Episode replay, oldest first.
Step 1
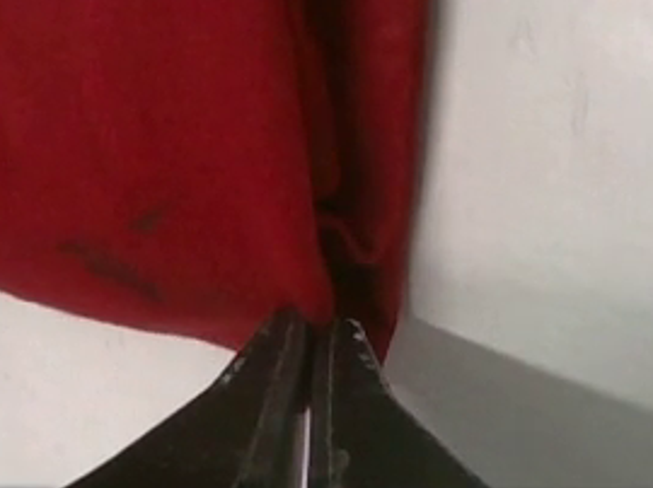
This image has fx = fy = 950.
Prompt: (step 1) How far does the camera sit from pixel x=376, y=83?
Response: 14.6 centimeters.

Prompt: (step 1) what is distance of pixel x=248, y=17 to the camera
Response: 14.7 centimeters.

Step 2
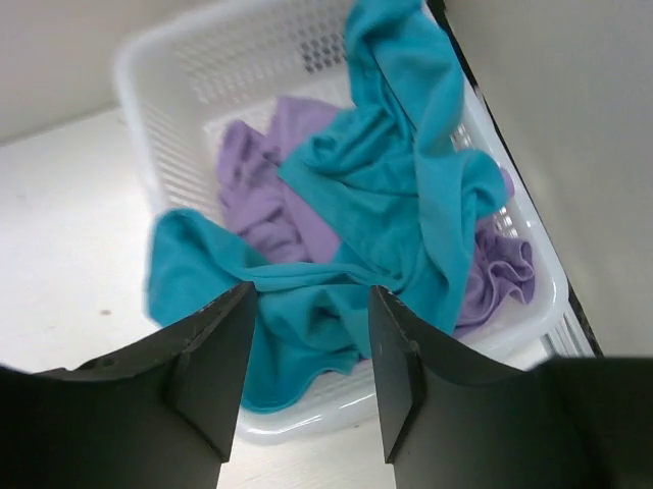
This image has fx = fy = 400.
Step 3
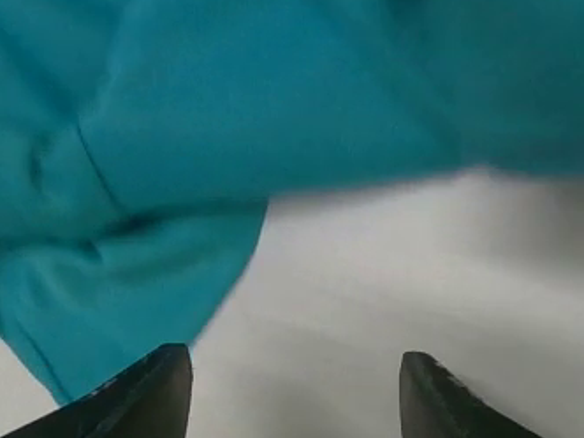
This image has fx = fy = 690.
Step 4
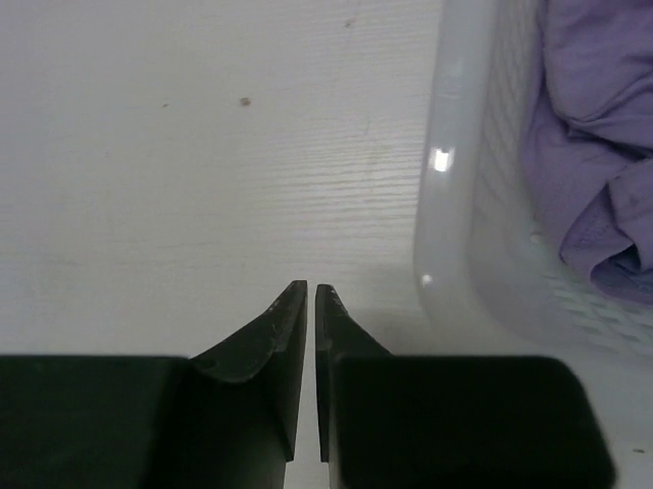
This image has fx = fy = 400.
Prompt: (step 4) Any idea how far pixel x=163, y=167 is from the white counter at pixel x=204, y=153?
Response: 3.0 centimeters.

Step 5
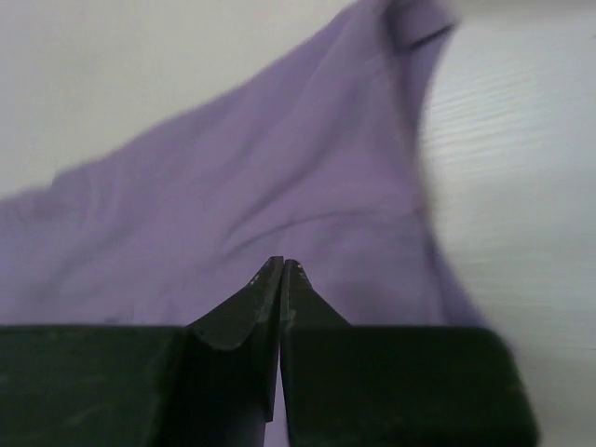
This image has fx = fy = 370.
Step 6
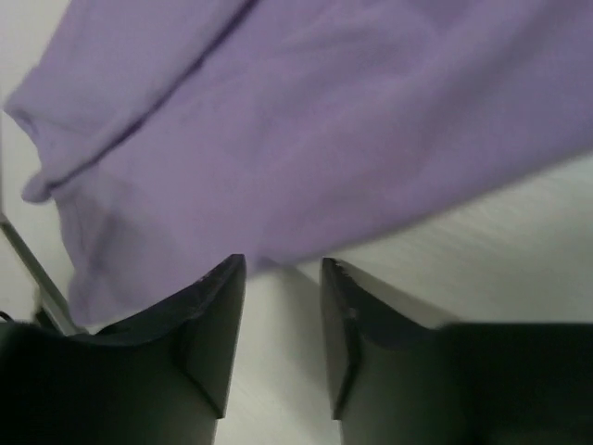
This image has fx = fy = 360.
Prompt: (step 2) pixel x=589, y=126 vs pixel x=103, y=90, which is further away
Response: Pixel x=103, y=90.

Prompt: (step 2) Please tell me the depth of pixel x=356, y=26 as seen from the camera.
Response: 32.1 centimeters.

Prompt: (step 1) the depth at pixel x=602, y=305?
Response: 13.4 centimeters.

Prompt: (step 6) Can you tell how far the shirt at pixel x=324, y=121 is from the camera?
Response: 14.4 centimeters.

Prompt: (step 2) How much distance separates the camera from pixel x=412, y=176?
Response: 33.7 centimeters.

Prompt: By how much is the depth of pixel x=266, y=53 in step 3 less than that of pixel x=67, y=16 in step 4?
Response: 10.9 centimeters.

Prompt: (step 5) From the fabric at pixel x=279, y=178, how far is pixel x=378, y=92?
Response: 7.3 centimeters.

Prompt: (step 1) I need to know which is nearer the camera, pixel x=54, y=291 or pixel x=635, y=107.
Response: Pixel x=635, y=107.

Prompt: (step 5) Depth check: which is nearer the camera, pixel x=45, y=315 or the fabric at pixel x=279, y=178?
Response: The fabric at pixel x=279, y=178.

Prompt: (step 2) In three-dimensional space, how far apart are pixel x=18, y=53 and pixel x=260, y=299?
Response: 29.6 centimeters.

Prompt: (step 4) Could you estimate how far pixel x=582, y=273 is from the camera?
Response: 16.4 centimeters.

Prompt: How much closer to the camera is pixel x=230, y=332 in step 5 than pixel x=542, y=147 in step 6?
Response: 2.4 centimeters.

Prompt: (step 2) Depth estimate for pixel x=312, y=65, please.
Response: 41.6 centimeters.

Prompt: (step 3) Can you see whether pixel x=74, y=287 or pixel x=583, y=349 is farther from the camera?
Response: Pixel x=74, y=287.

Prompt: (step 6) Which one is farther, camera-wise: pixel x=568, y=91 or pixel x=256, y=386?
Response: Pixel x=256, y=386.

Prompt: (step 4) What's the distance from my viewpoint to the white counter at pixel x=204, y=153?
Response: 24.5 centimeters.

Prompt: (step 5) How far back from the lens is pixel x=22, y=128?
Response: 34.9 centimeters.

